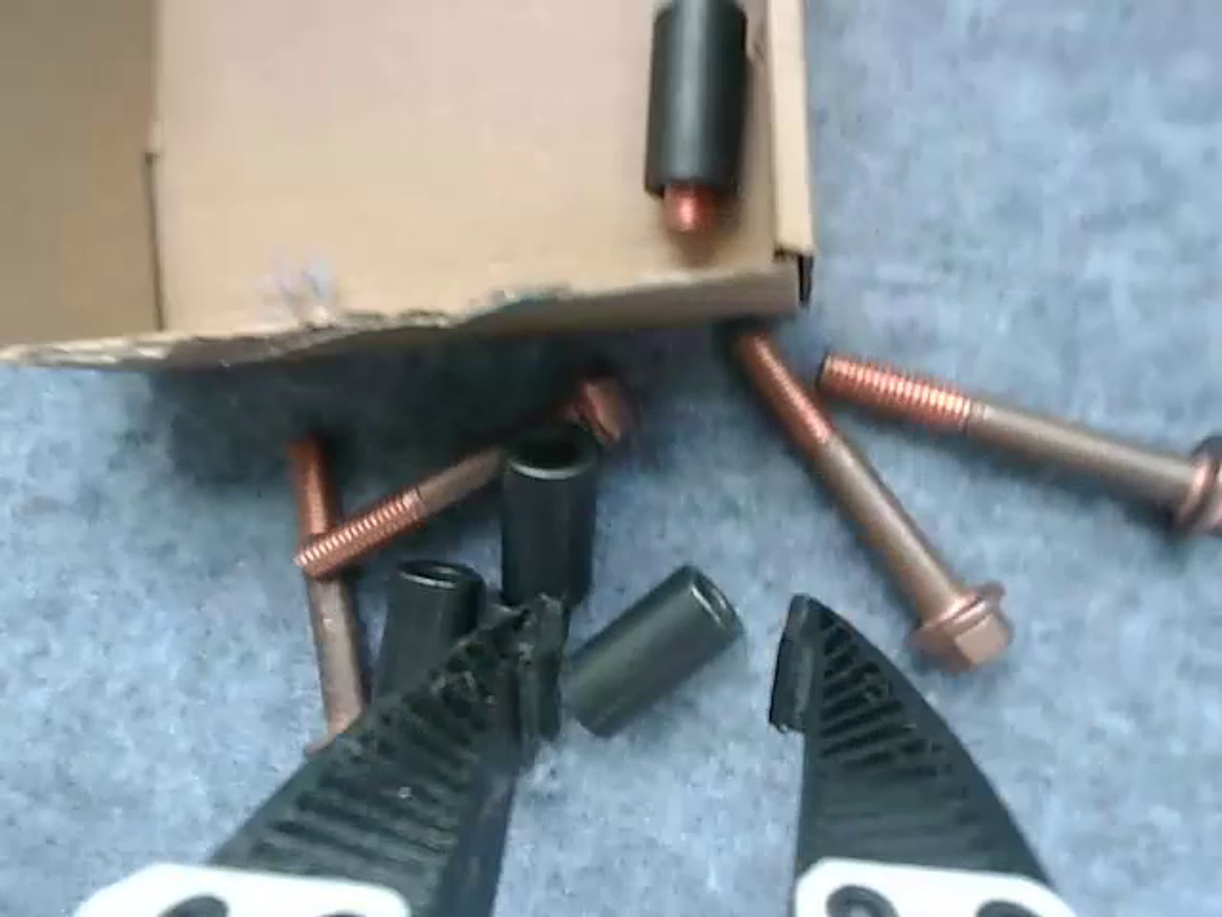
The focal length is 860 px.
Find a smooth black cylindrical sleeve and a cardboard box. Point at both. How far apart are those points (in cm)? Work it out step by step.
Smooth black cylindrical sleeve: pixel (650, 654), depth: about 15.9 cm
Cardboard box: pixel (459, 172), depth: about 18.1 cm
Difference across the image: about 10.4 cm
Depth difference = 18.1 - 15.9 = 2.2 cm
Total distance = sqrt(difference across the image^2 + depth difference^2) = sqrt(10.4^2 + 2.2^2) = 10.6 cm
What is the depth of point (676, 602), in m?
0.158
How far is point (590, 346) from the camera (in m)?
0.177
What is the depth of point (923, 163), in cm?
16.4
